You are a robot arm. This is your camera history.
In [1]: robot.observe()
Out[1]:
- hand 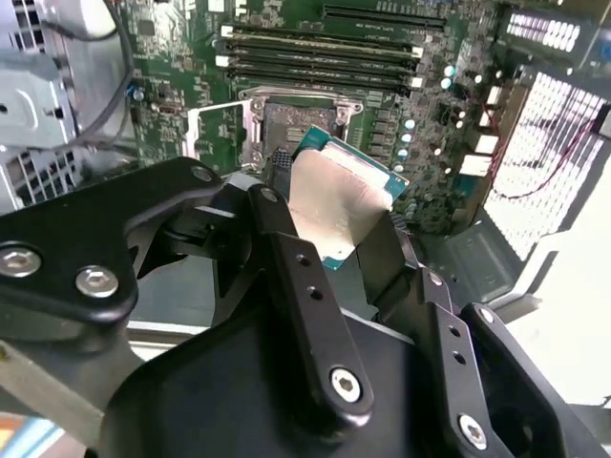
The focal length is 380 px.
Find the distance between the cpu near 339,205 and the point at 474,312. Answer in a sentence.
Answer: The actual distance between the cpu near 339,205 and the point at 474,312 is close to 0.063 m.
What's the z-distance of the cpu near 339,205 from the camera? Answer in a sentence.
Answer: The cpu near 339,205 sits 0.149 m from the camera.
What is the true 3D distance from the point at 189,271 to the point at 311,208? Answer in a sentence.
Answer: The direct distance between the point at 189,271 and the point at 311,208 works out to 0.190 m.
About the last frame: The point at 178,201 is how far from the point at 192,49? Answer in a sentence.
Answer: As the crow flies, the point at 192,49 to the point at 178,201 is 0.247 m.
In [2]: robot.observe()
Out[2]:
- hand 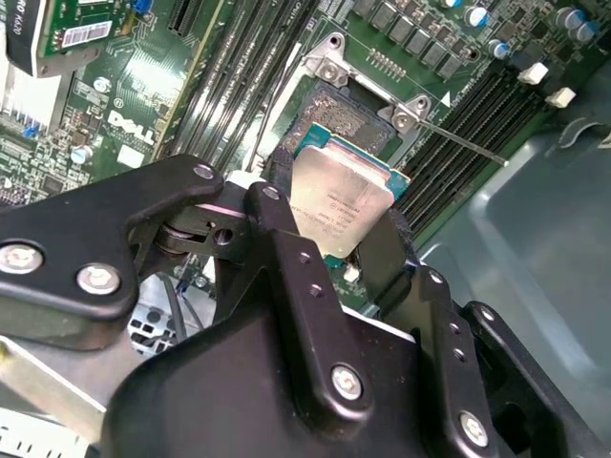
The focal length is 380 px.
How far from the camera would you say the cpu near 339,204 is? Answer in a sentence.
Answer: Measured from the camera, the cpu near 339,204 is 0.149 m away.
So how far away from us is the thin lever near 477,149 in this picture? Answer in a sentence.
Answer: From where the picture was taken, the thin lever near 477,149 is about 0.212 m away.
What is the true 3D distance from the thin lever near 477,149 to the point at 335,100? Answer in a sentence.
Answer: From the thin lever near 477,149 to the point at 335,100 it is 0.085 m.
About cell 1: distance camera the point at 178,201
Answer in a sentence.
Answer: From where the picture was taken, the point at 178,201 is about 0.091 m away.
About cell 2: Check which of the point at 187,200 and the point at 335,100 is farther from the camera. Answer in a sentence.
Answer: From the camera's viewpoint, the farther of the point at 187,200 and the point at 335,100 is the point at 335,100.
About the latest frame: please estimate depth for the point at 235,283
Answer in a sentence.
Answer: The z-distance from the camera to the point at 235,283 is 0.099 m.
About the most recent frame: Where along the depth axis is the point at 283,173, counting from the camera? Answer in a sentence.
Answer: The image puts the point at 283,173 at a depth of 0.130 m.
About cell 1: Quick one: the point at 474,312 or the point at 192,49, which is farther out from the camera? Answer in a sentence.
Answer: Given the point at 192,49 and the point at 474,312, the farther one from the lens is the point at 192,49.
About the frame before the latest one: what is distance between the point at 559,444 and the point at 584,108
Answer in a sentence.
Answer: Measured point to point, the point at 559,444 and the point at 584,108 are 0.207 m apart.
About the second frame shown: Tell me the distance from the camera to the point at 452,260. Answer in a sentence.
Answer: The point at 452,260 lies at roughly 0.222 m from the camera.
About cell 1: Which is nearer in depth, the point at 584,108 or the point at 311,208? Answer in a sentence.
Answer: Of the point at 584,108 and the point at 311,208, the lower depth value goes to the point at 311,208.
